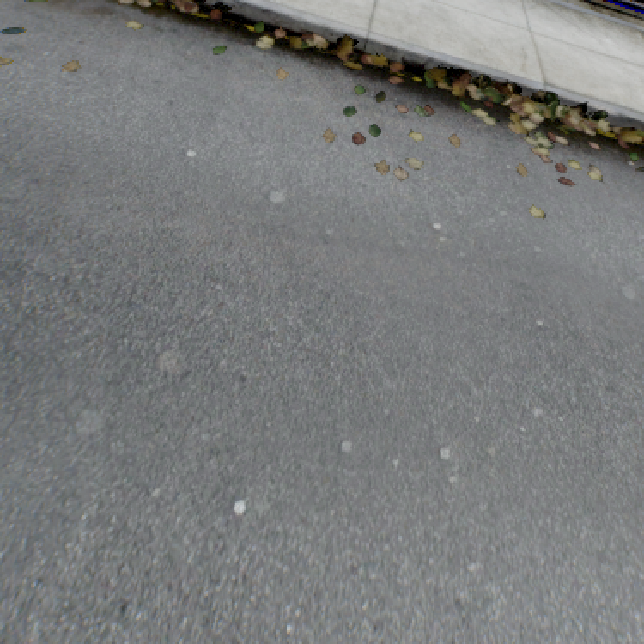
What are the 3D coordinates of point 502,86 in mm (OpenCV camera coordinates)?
(1815, -2366, 5123)

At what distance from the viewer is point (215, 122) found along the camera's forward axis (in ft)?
13.3

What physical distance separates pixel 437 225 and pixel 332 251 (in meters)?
0.87

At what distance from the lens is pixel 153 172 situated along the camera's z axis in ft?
11.9

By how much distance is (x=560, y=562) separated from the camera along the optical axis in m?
2.56

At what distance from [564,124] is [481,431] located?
12.2 feet

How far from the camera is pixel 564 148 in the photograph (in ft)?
15.9

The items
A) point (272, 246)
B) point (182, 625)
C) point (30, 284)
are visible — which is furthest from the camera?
point (272, 246)

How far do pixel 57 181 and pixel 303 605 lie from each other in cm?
271

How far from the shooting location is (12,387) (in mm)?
2625

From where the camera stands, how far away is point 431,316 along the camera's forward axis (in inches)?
130

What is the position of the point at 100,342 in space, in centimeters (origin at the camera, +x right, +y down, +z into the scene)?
(-106, 8, 283)

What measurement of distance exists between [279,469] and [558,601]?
135 centimetres

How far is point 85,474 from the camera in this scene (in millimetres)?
2458

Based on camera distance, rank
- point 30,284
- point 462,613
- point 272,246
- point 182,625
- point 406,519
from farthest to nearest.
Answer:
1. point 272,246
2. point 30,284
3. point 406,519
4. point 462,613
5. point 182,625

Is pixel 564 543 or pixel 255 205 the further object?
pixel 255 205

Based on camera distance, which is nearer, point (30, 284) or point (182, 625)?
point (182, 625)

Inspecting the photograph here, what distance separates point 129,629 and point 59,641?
0.22 metres

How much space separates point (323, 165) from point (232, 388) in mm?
1958

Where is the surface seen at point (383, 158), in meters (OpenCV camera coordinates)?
(0.50, -1.30, 4.19)

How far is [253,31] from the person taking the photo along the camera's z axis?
5.03 metres

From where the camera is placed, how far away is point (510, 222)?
4.01 m

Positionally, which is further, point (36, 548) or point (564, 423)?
point (564, 423)
